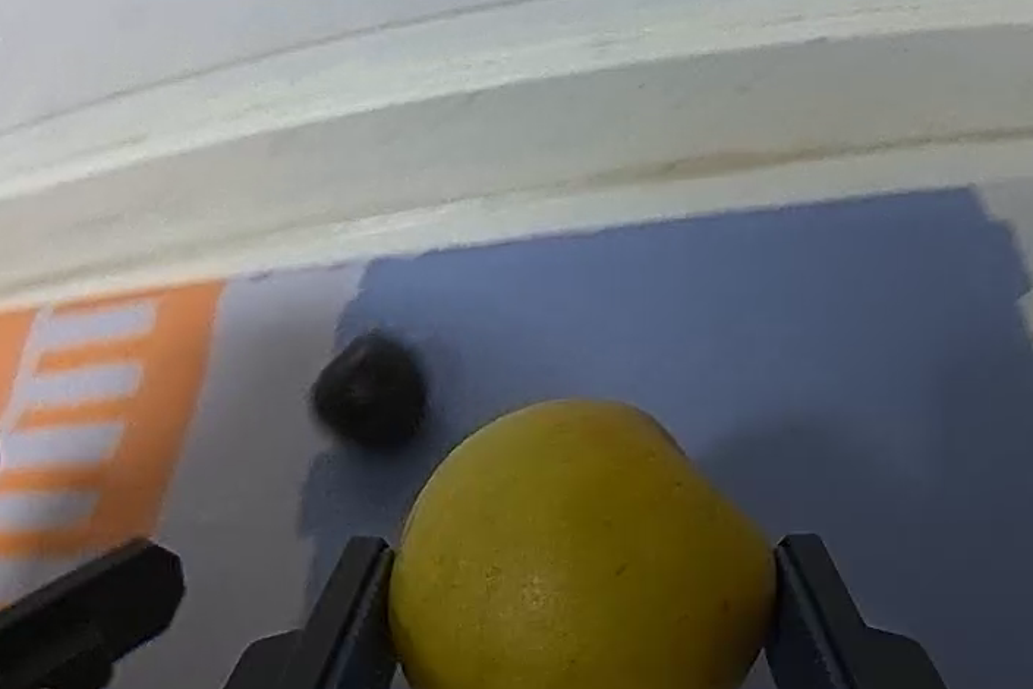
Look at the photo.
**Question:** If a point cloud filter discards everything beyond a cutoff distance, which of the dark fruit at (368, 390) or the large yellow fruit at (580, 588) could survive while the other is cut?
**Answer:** The large yellow fruit

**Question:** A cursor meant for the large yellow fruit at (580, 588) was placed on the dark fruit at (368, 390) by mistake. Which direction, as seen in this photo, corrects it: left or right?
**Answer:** Right

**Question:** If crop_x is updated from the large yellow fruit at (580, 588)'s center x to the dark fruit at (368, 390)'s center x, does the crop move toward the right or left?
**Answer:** Left

